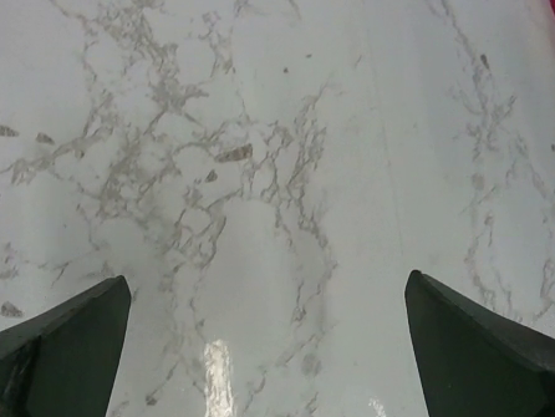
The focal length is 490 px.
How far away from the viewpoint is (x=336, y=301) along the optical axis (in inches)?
11.97

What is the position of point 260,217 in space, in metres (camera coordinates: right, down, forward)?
(-0.010, 0.006, 0.296)

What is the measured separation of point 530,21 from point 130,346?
16.93 inches

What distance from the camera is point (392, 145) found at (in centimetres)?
34.9

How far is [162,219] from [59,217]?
0.176 ft

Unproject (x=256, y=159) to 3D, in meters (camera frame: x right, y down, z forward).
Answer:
(-0.013, -0.030, 0.304)

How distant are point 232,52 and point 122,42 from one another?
0.07m

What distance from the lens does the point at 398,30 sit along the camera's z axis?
37.5 cm

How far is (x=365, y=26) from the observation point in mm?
362

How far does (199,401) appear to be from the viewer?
259 millimetres

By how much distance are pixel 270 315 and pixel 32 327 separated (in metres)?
0.20

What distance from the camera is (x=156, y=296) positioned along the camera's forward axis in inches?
10.31

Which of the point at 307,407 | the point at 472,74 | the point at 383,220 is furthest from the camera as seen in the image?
the point at 472,74

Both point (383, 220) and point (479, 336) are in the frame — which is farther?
point (383, 220)

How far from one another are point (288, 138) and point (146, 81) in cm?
9.3

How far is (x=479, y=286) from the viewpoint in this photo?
1.156ft

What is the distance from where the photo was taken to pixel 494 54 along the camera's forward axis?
413 mm

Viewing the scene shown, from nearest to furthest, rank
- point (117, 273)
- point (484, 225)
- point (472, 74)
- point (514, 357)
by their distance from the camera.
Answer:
point (514, 357)
point (117, 273)
point (484, 225)
point (472, 74)

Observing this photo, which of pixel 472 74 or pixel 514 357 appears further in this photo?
pixel 472 74

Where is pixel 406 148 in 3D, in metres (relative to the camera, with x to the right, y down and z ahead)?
(0.092, -0.043, 0.353)

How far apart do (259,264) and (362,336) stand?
0.269 ft

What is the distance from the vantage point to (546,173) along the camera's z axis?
40.7cm

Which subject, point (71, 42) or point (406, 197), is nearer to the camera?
point (71, 42)
